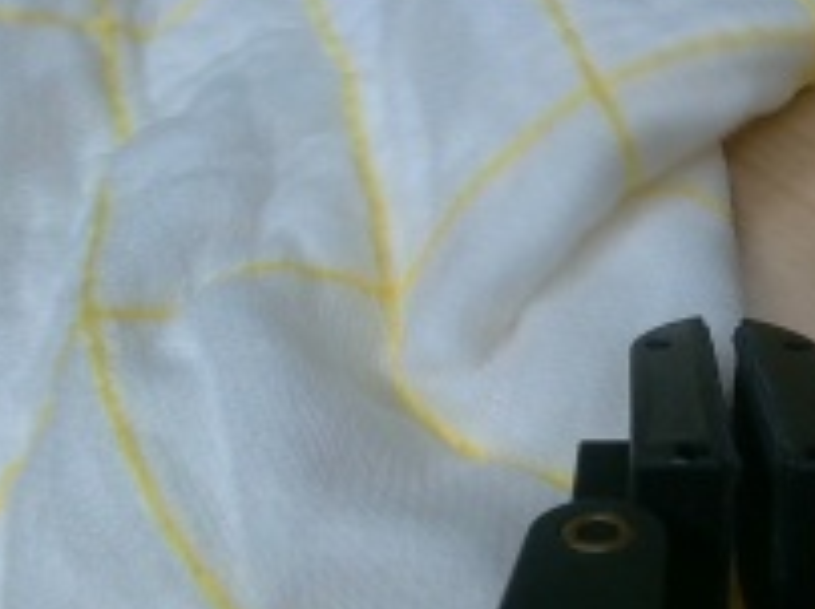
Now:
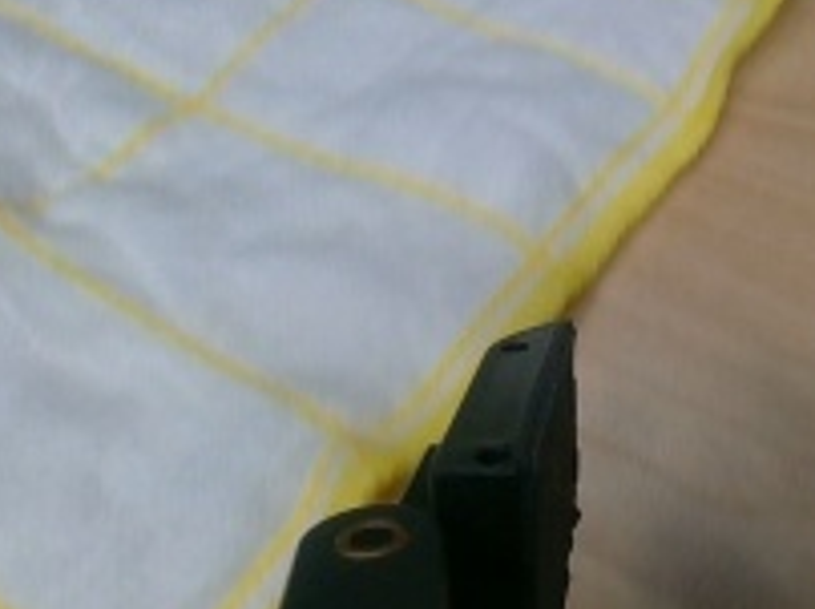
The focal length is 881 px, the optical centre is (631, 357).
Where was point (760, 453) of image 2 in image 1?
out of view
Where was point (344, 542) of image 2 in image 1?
on the gripper
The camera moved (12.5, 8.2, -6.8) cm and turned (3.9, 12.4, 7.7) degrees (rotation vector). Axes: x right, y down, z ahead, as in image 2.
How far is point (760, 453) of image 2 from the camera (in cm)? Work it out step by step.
In image 1: out of view, so can't triangulate
Estimated depth ≈ 13.6 cm
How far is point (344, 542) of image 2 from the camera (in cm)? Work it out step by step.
In image 1: it moves with the camera, so can't triangulate
Estimated depth ≈ 6.9 cm
